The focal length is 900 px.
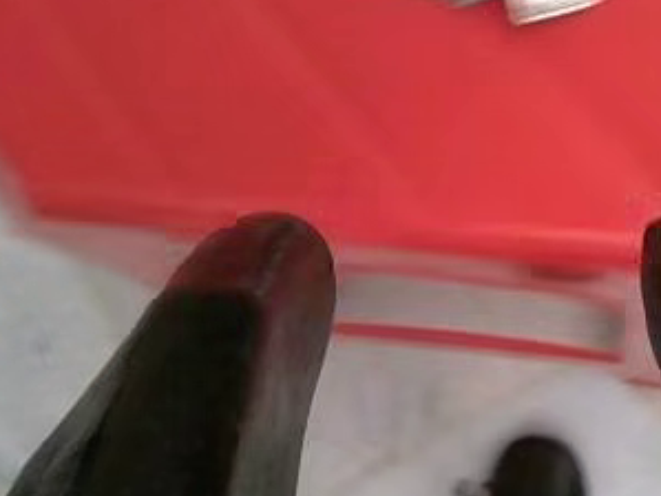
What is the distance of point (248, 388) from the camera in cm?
6.7

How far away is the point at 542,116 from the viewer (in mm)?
232

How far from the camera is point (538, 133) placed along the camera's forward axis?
23.2 centimetres

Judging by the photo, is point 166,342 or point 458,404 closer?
point 166,342

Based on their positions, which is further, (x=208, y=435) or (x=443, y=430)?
(x=443, y=430)

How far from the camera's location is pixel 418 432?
638 mm

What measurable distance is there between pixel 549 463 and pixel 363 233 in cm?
41.2

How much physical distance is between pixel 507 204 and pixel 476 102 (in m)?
0.029

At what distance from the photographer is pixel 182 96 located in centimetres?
25.8

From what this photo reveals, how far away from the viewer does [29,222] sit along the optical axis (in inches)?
11.06

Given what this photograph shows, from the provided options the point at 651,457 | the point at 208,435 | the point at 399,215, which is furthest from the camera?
the point at 651,457

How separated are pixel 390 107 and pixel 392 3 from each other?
0.030 m

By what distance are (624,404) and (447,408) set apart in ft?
0.404

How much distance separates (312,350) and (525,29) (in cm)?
16.6

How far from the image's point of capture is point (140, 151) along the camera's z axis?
25.9 cm

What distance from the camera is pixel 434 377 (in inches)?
25.17

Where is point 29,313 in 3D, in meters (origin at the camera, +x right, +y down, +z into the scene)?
(-0.226, 0.048, 0.720)

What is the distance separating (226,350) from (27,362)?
0.688 meters

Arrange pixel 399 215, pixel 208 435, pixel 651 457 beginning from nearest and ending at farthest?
pixel 208 435
pixel 399 215
pixel 651 457

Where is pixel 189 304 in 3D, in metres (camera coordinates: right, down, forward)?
(-0.011, 0.004, 0.075)

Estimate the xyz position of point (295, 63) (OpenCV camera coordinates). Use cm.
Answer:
(-1.0, -5.2, 25.0)

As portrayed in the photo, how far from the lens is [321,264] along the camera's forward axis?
0.325ft
